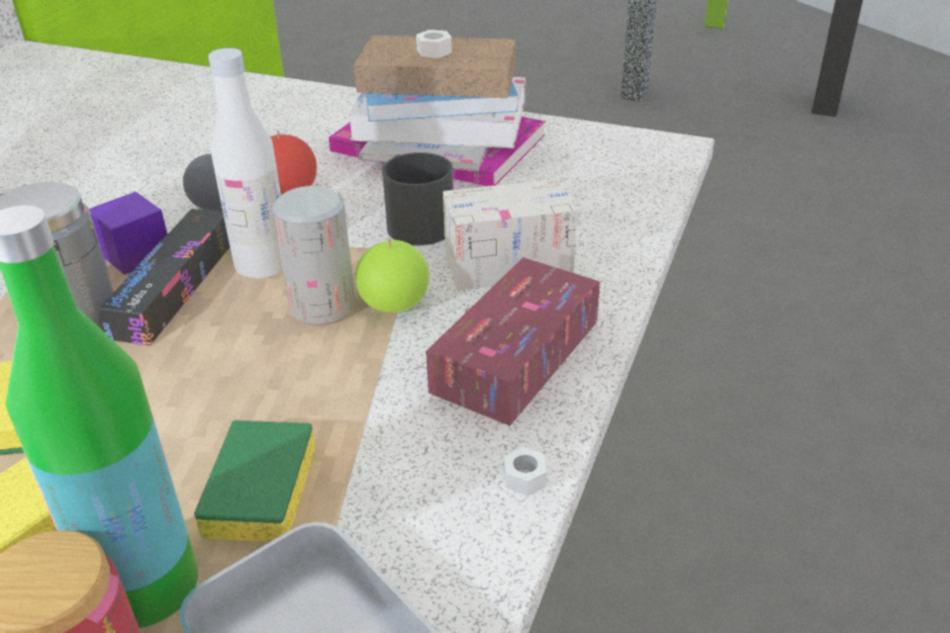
The true width of the sponge at (x=256, y=481) is 72 mm.
The sponge at (x=256, y=481) appears at a camera distance of 708 mm.
